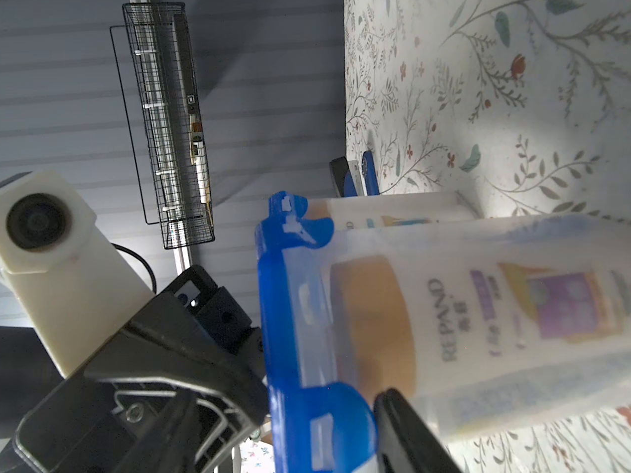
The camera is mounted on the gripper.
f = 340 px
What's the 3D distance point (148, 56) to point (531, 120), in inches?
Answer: ~25.2 in
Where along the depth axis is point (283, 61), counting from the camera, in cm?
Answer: ~64.6 cm
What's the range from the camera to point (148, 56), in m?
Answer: ~0.588 m
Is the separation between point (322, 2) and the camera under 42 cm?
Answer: no
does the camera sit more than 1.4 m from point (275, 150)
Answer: no
